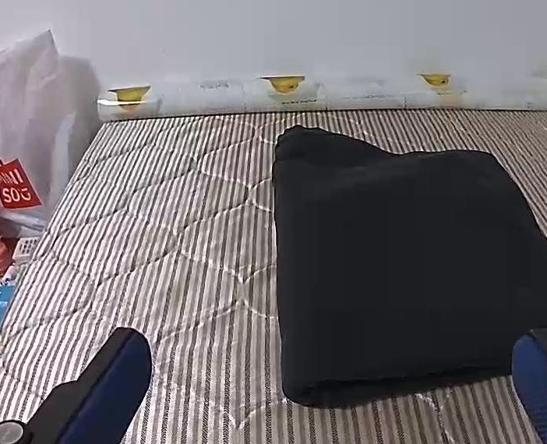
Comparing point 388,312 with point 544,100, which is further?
point 544,100

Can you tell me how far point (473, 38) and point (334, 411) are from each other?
2.090 feet

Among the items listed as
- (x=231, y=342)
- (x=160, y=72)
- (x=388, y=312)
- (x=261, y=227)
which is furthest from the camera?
(x=160, y=72)

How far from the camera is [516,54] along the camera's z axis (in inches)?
27.75

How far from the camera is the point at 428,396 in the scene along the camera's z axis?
1.088ft

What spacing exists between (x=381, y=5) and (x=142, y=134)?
1.358 ft

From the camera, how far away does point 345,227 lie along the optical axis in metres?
0.41

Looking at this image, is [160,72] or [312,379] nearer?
[312,379]

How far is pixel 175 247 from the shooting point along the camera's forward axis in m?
0.49

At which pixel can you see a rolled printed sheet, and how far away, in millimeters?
(363,93), 697 millimeters

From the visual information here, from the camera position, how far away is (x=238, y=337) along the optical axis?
1.291ft

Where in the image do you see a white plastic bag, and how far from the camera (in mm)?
[24, 128], 653 mm

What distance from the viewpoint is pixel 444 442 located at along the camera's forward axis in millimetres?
300

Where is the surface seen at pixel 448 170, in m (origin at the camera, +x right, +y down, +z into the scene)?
(0.179, -0.052, 0.467)

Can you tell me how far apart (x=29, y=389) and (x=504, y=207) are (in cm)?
46.5

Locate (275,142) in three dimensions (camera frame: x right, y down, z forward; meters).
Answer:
(0.002, -0.108, 0.644)

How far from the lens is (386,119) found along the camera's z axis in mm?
684

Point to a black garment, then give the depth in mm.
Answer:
(418,260), 370 mm

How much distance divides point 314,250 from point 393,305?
0.277ft

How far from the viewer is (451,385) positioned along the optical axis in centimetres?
33.4
